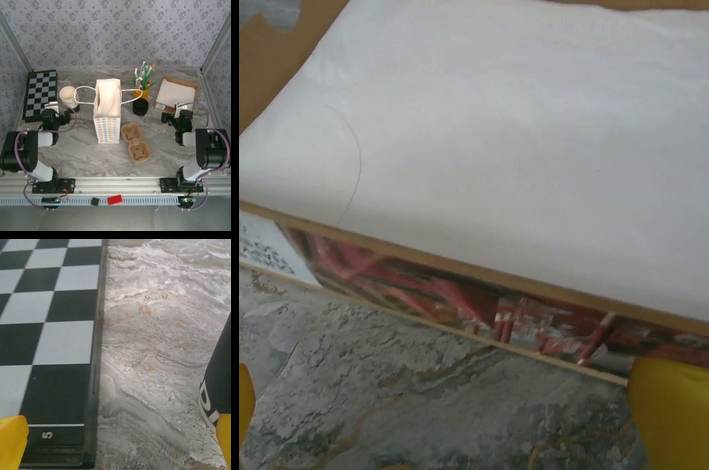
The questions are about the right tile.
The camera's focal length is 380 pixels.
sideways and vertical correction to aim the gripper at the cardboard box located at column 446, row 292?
right 0.2 cm, up 1.2 cm
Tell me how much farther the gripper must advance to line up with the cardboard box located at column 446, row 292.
2.1 cm
